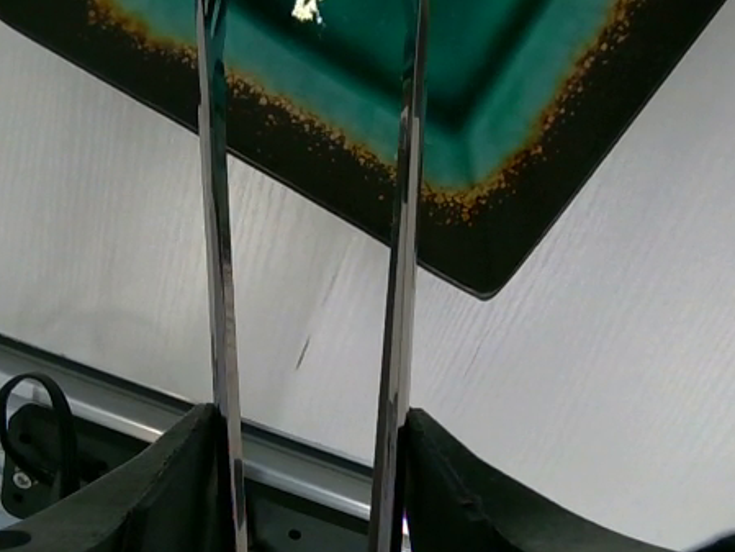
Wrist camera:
From the fingertips, the distance to the tray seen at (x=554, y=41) comes to 150 mm.
